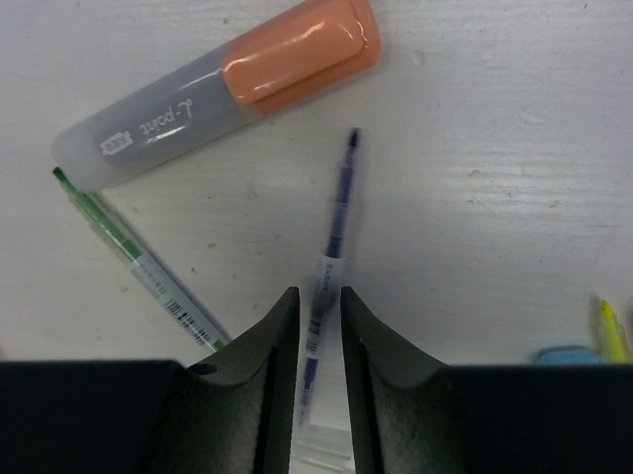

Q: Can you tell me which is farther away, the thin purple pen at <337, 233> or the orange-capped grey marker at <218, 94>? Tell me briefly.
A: Probably the thin purple pen.
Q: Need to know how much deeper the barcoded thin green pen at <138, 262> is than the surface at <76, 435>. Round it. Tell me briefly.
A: Depth difference is 13 cm.
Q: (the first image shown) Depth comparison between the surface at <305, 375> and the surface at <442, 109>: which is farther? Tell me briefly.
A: I think the surface at <305, 375>.
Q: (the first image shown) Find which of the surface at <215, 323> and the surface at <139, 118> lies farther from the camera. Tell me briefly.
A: I'd go with the surface at <215, 323>.
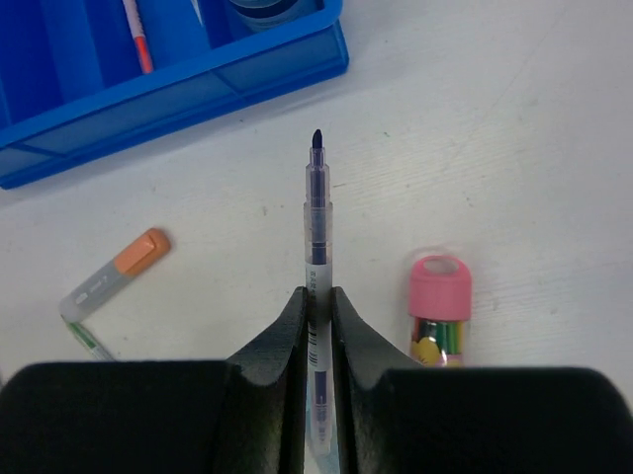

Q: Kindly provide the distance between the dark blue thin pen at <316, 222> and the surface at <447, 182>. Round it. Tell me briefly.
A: The distance is about 18 cm.
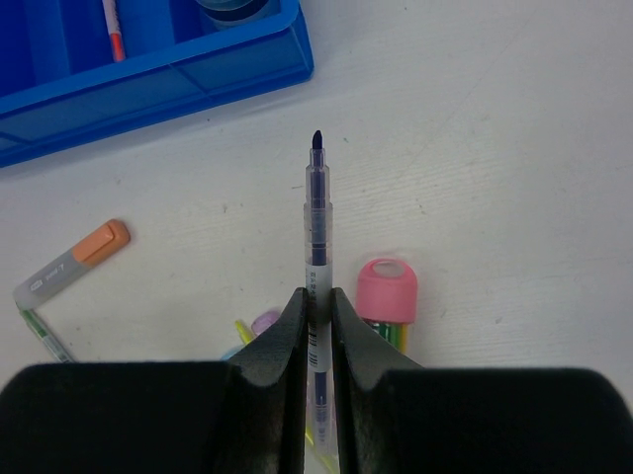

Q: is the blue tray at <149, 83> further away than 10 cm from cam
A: yes
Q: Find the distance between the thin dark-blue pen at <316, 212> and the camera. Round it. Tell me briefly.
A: That's 13 cm.
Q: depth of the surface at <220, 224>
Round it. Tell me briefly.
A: Maybe 32 cm.
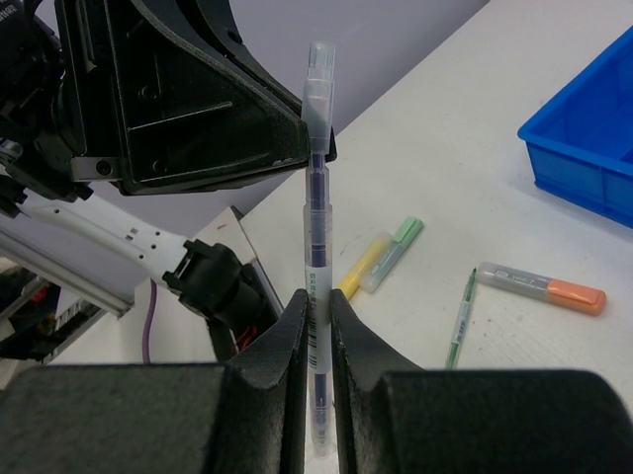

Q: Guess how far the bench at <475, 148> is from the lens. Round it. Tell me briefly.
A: 55 cm, roughly.
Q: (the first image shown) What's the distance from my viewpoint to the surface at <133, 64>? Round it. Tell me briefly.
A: 13 cm.
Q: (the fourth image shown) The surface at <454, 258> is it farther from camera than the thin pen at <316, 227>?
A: yes
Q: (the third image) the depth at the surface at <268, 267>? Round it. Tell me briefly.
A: Maybe 31 cm.
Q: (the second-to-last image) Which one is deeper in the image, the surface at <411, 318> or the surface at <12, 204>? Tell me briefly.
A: My answer is the surface at <12, 204>.
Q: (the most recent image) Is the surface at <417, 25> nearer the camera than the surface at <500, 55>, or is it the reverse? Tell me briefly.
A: The surface at <500, 55> is closer.
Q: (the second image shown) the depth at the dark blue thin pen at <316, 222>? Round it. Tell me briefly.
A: The dark blue thin pen at <316, 222> sits about 13 cm away.
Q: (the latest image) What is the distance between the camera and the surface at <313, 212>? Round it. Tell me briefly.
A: 12 cm or so.
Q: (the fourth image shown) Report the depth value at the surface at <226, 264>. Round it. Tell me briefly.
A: Somewhere near 50 cm.
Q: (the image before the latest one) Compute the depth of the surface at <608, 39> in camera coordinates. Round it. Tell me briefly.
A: I'd say 28 cm.
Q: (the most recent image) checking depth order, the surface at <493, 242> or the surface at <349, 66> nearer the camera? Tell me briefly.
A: Going with the surface at <493, 242>.
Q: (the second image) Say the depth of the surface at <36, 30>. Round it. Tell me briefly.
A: Approximately 33 cm.
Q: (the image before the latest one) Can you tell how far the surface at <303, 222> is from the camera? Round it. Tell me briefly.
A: It's 31 cm away.
